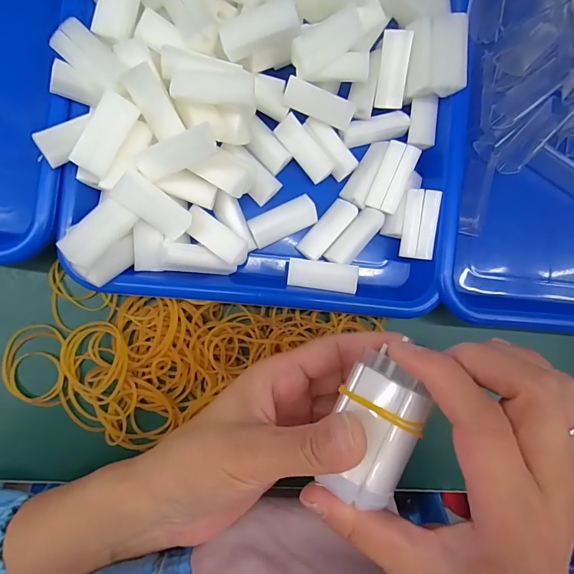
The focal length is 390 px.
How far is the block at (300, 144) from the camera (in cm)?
25.8
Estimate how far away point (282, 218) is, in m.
0.255
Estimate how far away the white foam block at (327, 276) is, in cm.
25.7
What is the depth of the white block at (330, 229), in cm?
26.3
